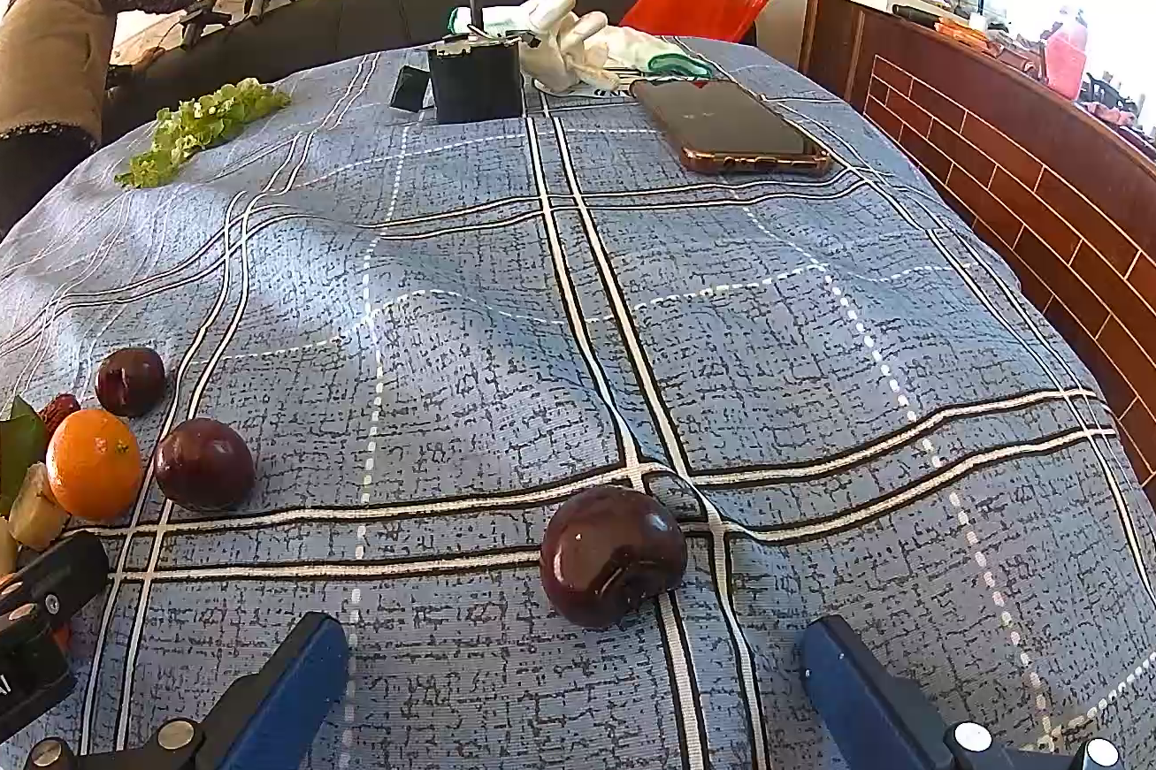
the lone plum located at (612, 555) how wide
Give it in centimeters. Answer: 2.9 centimeters
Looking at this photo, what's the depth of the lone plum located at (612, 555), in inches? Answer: 4.0 inches
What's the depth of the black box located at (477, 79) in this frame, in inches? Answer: 10.4 inches
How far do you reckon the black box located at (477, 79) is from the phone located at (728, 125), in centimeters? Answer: 15.0 centimeters
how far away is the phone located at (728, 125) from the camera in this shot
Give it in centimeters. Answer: 24.3 centimeters
